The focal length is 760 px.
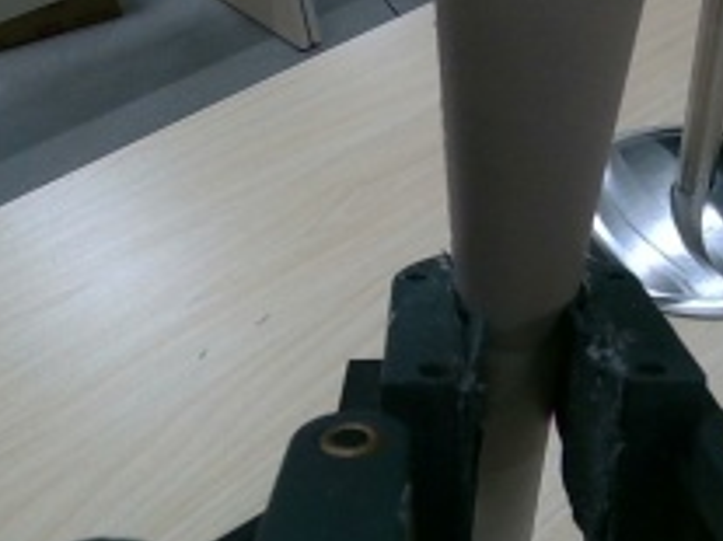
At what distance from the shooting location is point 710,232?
0.36m

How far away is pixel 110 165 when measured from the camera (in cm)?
49.1

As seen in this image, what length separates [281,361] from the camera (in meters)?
0.36

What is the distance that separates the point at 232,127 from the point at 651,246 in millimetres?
277

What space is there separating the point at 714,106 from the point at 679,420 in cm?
29.6

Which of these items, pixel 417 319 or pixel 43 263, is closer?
pixel 417 319

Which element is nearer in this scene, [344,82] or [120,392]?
[120,392]

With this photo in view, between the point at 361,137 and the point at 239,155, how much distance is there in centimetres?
7.6

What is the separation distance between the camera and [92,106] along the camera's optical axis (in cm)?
163.5

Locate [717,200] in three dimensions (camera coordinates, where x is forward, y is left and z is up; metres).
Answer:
(0.371, -0.183, 0.036)

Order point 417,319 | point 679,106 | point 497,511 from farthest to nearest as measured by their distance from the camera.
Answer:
point 679,106, point 497,511, point 417,319

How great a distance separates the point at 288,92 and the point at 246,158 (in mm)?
73

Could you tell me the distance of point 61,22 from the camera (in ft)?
6.14

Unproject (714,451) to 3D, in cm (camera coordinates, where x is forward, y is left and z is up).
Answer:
(6.6, -3.2, -1.7)

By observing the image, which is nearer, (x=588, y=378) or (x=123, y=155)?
(x=588, y=378)

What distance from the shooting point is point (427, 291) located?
3.77 inches

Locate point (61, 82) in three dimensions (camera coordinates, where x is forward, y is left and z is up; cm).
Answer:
(172.7, 64.6, 41.1)

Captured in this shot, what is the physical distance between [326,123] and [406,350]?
41.7cm

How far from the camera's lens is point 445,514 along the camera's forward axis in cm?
7.9

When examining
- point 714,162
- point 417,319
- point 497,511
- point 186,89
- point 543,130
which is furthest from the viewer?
point 186,89

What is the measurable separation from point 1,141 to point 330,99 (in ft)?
4.25

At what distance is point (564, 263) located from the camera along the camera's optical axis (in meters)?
0.08

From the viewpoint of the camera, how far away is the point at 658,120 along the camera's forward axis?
0.44 metres
